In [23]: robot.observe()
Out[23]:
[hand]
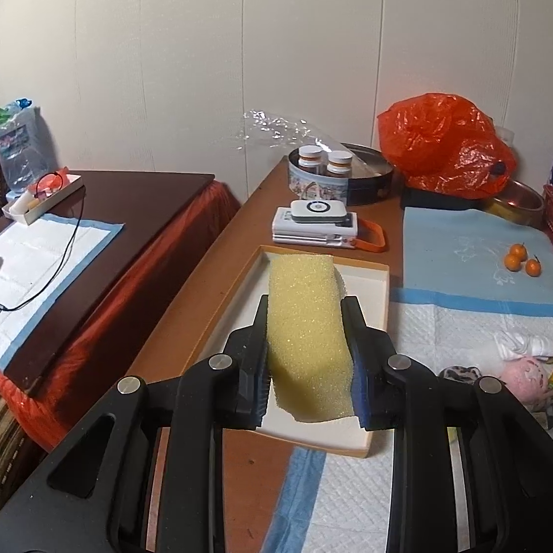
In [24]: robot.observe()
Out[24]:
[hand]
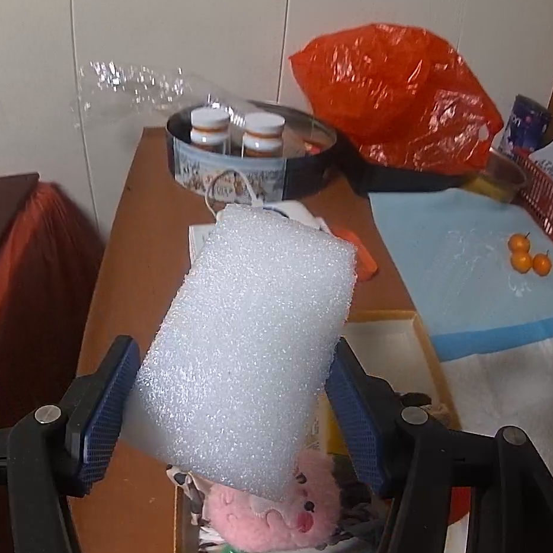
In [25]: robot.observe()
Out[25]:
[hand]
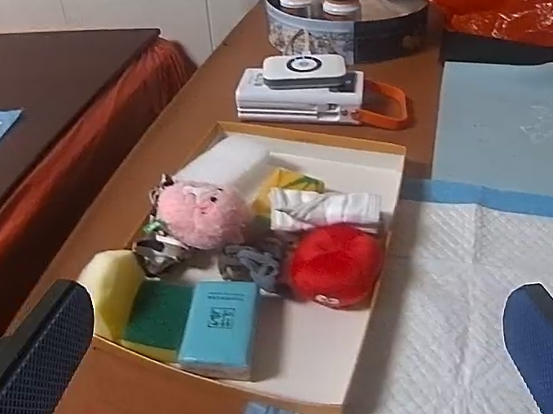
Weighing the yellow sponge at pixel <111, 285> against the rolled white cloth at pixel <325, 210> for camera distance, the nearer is the yellow sponge.
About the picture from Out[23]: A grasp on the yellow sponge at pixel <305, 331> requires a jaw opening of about 2.4 centimetres.
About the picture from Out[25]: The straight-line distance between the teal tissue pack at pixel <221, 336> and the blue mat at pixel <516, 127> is 43.4 centimetres.
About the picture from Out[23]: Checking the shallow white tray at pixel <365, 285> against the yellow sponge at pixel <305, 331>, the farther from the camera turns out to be the shallow white tray.
